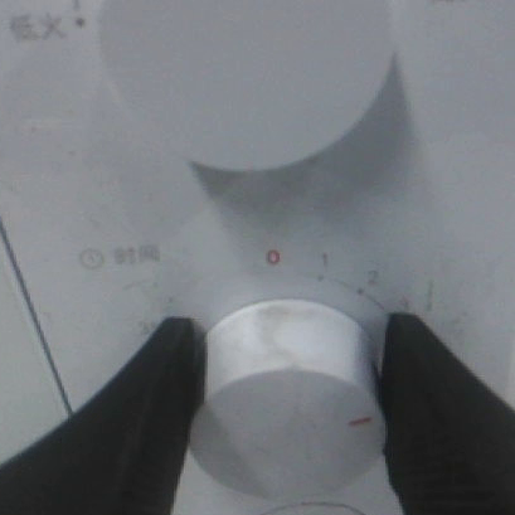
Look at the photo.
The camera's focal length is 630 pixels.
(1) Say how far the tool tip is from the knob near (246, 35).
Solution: About 6.6 cm straight-line.
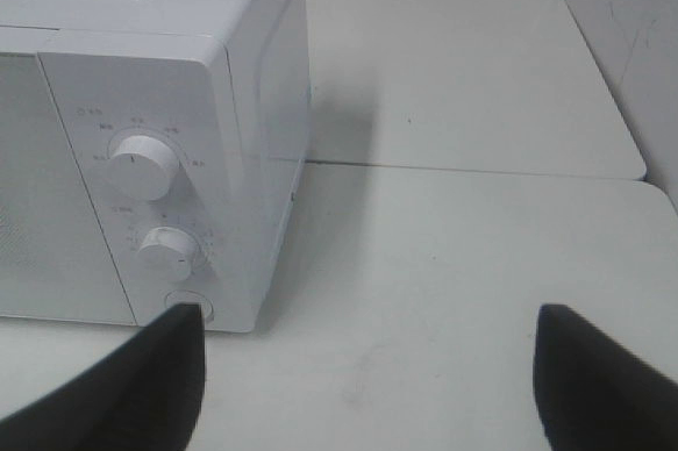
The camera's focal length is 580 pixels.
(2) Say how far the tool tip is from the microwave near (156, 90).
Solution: About 24.9 cm straight-line.
